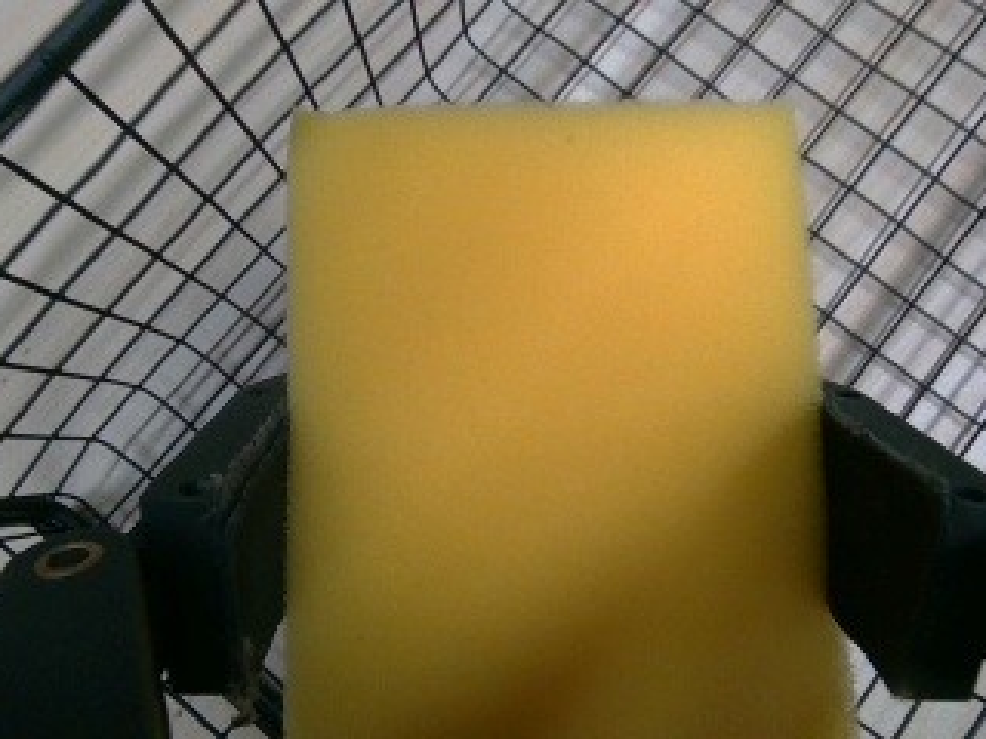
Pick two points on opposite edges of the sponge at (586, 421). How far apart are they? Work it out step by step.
Actual size ≈ 6.4 cm
Endpoints: (291, 421), (818, 421)
Size in pixels = 818 − 291 = 527 px
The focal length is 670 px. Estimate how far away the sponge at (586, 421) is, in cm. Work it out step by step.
Depth = focal length × actual size / size in pixels = 670 × 6.4 / 527 = 8.1 cm
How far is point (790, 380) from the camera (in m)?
0.081
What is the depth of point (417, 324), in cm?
7.9
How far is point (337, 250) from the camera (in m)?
0.079
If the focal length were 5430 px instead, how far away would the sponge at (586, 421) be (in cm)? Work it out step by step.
Depth = focal length × actual size / size in pixels = 5430 × 6.4 / 527 = 65.9 cm
